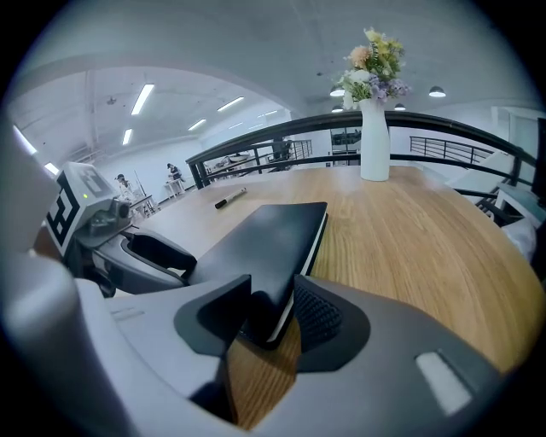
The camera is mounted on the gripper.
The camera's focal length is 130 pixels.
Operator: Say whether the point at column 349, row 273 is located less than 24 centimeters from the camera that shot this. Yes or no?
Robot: Yes
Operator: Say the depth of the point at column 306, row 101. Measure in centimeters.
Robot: 408.6
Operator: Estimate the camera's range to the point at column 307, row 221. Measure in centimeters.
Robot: 15.7
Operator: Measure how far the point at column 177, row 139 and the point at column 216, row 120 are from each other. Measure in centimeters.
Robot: 212.5
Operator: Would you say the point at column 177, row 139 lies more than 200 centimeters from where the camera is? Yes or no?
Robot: Yes
